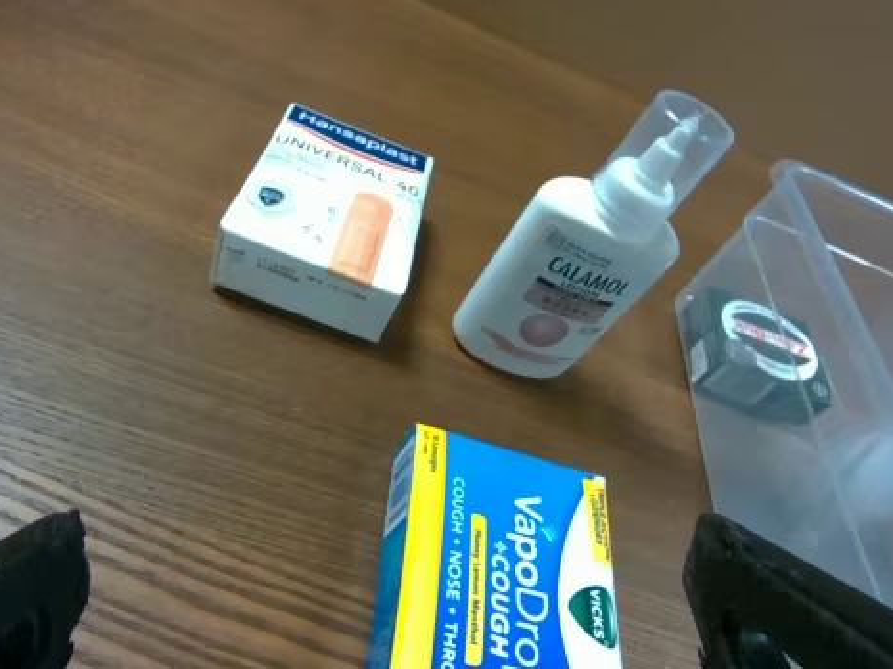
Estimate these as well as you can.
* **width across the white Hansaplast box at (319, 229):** 0.08 metres
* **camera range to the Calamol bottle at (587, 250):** 0.24 metres
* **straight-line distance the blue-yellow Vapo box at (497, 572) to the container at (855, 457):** 0.14 metres
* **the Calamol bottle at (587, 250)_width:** 0.06 metres
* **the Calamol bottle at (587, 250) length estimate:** 0.14 metres
